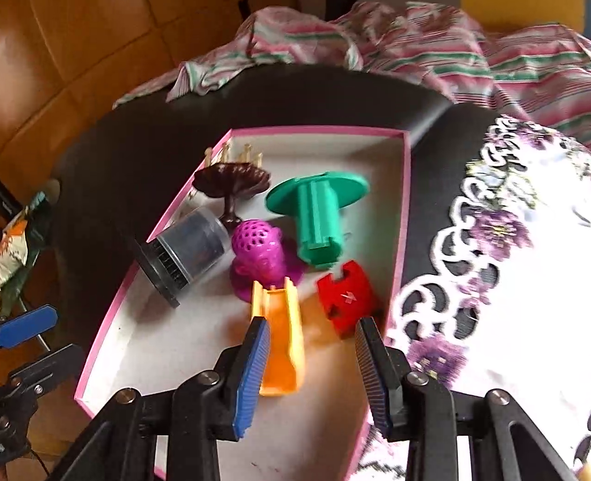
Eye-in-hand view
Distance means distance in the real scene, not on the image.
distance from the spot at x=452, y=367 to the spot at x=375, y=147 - 19.7 cm
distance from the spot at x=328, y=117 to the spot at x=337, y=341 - 27.9 cm
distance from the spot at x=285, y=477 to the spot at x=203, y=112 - 49.7 cm
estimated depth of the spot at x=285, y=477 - 12.0 cm
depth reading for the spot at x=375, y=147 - 24.8 cm
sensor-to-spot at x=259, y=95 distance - 42.7 cm
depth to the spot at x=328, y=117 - 33.7 cm
